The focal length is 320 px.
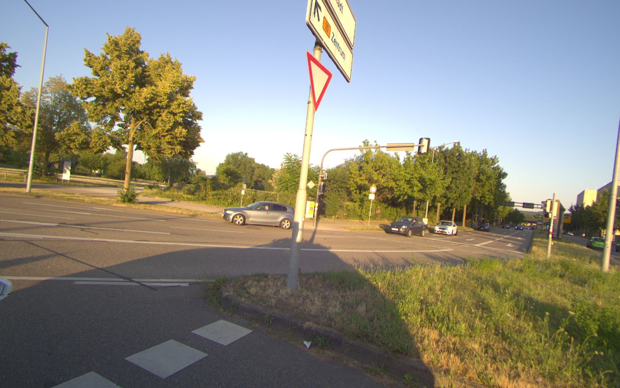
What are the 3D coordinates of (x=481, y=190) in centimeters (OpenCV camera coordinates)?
(2879, -198, 5403)

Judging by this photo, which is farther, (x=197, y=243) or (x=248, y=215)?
(x=248, y=215)

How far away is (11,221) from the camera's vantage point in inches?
350

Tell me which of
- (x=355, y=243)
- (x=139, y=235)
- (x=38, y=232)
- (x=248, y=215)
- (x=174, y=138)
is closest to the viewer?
(x=38, y=232)

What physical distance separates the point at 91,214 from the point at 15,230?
6.02m

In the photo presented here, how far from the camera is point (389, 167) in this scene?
3370 centimetres

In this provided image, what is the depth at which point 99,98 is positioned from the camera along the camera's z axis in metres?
19.5

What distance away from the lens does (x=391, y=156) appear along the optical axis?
37.7m

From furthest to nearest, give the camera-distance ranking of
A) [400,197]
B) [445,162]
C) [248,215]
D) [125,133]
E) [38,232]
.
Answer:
[445,162]
[400,197]
[125,133]
[248,215]
[38,232]

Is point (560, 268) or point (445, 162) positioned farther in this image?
point (445, 162)

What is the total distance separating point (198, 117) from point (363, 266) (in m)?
18.6

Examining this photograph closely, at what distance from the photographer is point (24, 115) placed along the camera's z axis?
774 inches

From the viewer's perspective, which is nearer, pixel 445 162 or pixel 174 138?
pixel 174 138

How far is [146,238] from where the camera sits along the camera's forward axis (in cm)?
920

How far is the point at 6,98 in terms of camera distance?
19143 millimetres

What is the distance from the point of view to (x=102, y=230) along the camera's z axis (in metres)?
9.51

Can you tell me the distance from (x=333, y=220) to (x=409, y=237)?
8.32 meters

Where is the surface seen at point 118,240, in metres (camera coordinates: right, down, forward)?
(-5.01, 0.93, 8.25)

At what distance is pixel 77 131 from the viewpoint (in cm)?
1912

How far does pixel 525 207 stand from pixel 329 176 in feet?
210

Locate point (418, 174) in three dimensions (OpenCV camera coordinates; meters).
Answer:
(11.01, -2.77, 32.74)

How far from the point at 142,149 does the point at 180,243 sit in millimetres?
16929

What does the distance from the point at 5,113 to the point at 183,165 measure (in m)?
28.3
